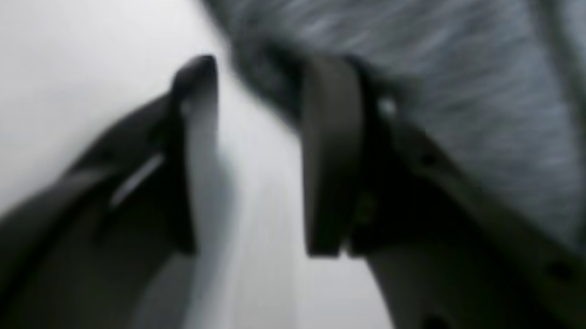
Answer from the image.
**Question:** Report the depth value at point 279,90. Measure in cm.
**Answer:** Depth: 13.3 cm.

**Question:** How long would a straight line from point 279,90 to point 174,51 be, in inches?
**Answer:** roughly 1.2 in

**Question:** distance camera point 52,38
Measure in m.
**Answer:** That's 0.102 m.

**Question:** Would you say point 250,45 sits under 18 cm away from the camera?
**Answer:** yes

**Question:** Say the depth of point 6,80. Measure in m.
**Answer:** Somewhere near 0.096 m.

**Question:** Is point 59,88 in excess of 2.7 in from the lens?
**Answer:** yes

